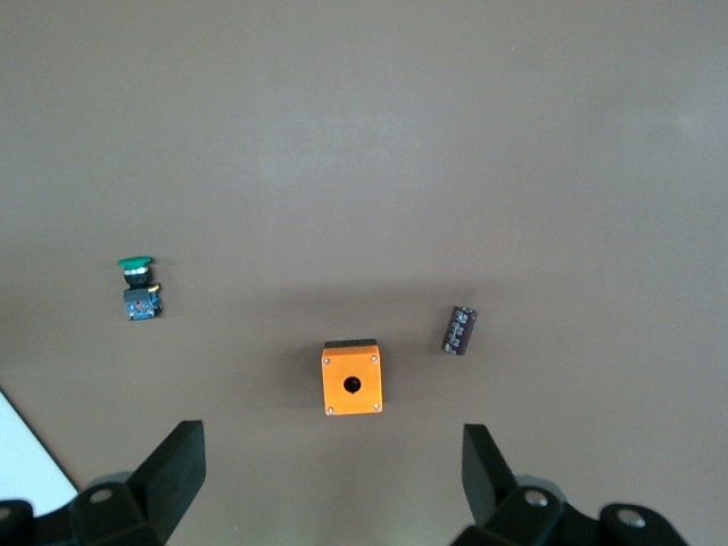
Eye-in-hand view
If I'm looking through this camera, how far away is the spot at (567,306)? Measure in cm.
60.7 centimeters from the camera.

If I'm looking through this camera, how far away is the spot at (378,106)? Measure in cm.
The camera is 55.5 centimeters from the spot at (378,106).

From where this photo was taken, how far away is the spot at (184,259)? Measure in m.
Estimated at 0.578 meters.

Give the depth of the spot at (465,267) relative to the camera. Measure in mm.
It's about 593 millimeters away.

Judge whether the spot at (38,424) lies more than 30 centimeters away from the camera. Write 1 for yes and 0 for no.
1

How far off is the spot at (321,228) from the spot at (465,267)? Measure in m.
About 0.200 meters, straight-line.

